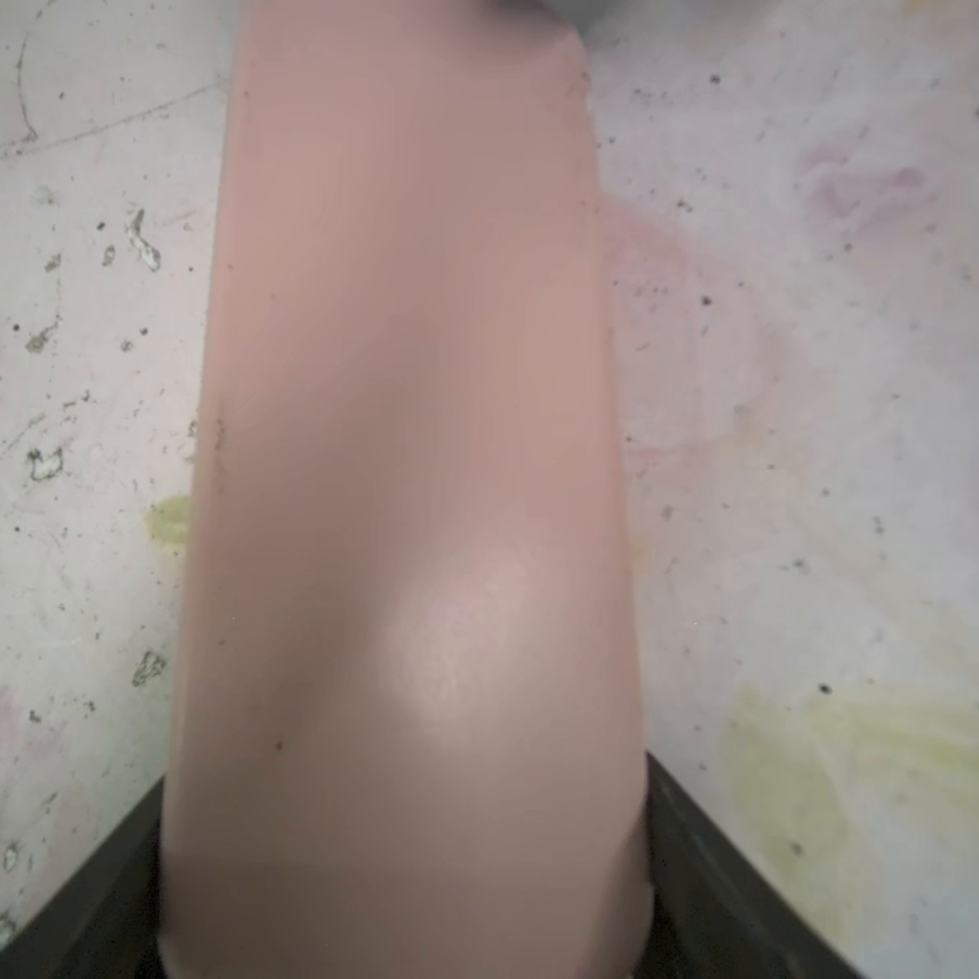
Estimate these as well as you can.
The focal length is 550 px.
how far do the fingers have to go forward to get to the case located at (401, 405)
24 millimetres
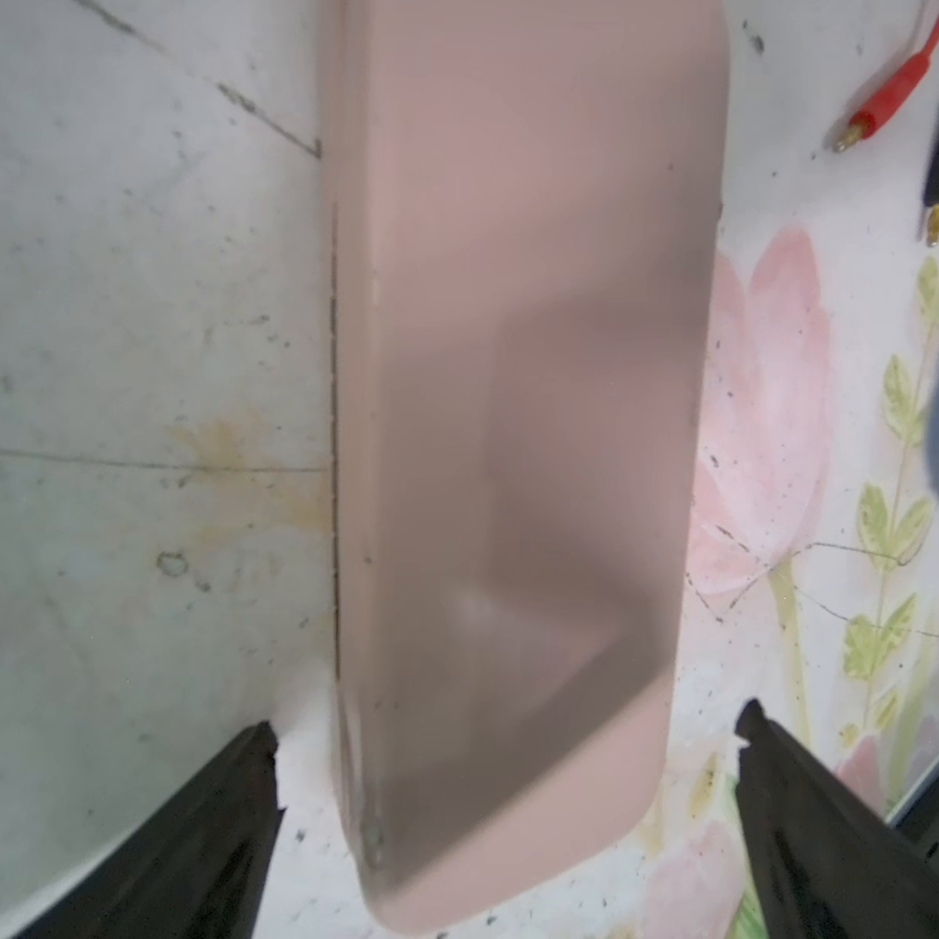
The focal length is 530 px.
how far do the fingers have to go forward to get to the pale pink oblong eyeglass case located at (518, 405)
24 millimetres
